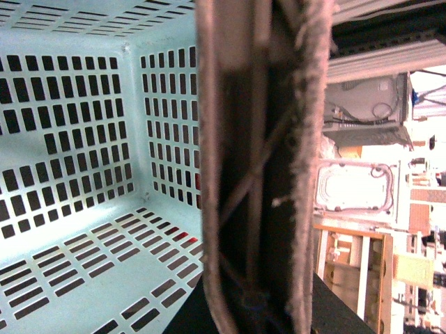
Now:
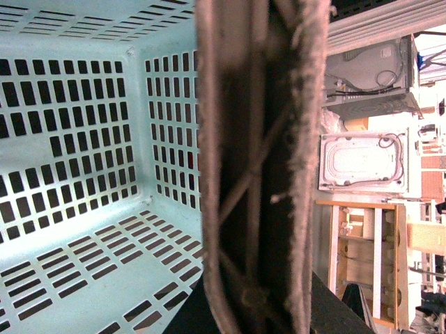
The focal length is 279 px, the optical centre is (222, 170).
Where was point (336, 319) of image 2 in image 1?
on the gripper
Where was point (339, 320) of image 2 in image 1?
on the gripper
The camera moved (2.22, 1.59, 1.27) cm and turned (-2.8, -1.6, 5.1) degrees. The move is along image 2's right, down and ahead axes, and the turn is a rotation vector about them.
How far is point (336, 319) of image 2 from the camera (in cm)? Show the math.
In image 1: it moves with the camera, so can't triangulate
Depth by eye ≈ 6.7 cm
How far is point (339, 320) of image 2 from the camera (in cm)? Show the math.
In image 1: it moves with the camera, so can't triangulate
Depth by eye ≈ 6.6 cm
